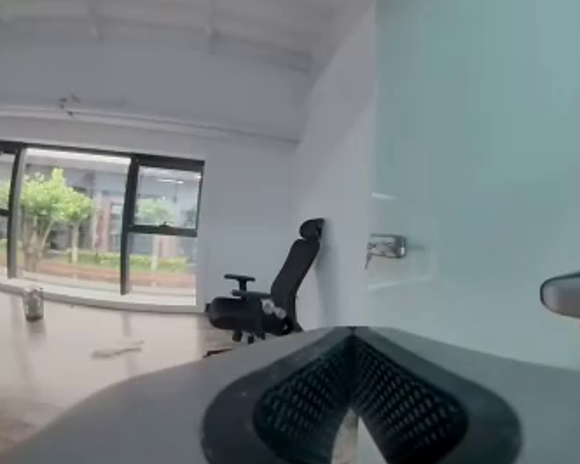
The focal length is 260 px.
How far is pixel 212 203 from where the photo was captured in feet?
10.061

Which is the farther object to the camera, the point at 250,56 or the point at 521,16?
the point at 250,56

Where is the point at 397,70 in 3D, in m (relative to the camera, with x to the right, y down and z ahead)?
(0.381, -0.598, 0.804)

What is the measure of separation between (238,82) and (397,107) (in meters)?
2.683

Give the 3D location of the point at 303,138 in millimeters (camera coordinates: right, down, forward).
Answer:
(122, -1016, 2764)

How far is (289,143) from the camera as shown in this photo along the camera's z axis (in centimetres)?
314.0

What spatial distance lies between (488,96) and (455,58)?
0.613 feet

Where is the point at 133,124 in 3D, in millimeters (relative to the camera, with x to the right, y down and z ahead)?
(-1748, -1102, 2627)

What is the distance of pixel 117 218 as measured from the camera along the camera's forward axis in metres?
3.117

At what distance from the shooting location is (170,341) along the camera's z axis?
2.301 metres

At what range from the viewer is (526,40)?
1.128ft

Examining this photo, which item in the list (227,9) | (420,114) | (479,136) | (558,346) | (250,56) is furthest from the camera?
(250,56)

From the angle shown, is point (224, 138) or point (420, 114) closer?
point (420, 114)

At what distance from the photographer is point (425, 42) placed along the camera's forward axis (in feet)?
2.147

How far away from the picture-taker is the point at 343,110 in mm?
1675

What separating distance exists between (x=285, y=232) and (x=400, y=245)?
2.430 m

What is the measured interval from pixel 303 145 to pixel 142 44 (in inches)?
93.30

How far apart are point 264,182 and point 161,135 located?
4.491 ft

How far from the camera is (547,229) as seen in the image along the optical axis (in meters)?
0.363

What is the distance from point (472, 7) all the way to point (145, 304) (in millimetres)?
3647

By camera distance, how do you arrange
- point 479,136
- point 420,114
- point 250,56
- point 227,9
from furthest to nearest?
point 250,56 > point 227,9 > point 420,114 > point 479,136

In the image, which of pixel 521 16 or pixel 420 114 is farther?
pixel 420 114

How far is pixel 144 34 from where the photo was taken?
2600mm
